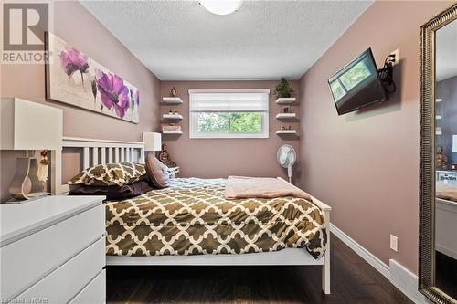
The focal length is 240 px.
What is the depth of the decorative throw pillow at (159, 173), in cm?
258.6
